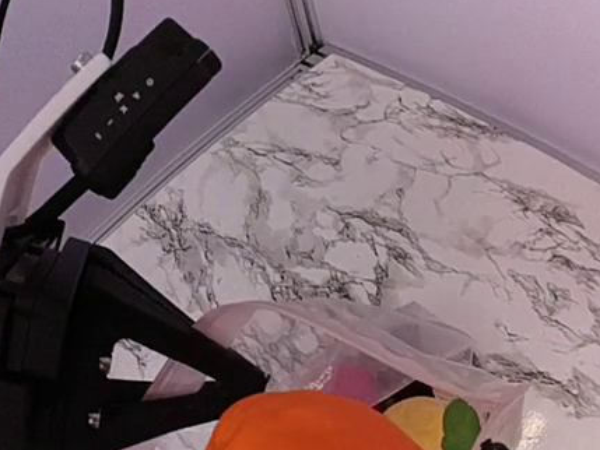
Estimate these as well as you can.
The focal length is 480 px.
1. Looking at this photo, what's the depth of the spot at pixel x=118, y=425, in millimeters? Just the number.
145
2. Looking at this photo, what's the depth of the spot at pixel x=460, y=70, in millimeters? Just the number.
563
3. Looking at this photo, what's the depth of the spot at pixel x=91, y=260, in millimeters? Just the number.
150
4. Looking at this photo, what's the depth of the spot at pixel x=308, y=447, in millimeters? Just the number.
88
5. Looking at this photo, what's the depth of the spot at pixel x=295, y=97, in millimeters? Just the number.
652
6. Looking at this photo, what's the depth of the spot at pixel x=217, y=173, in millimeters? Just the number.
599
